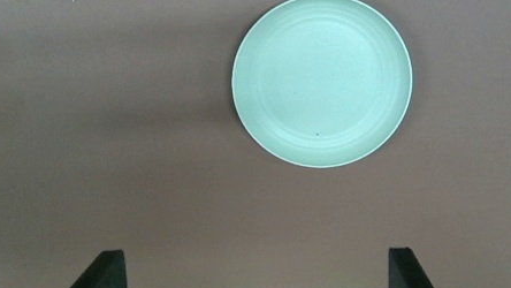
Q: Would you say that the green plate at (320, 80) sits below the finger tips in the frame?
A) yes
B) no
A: B
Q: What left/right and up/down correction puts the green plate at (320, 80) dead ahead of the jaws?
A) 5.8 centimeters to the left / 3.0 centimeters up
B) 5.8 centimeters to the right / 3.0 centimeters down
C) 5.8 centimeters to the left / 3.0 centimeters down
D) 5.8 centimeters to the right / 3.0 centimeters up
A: D
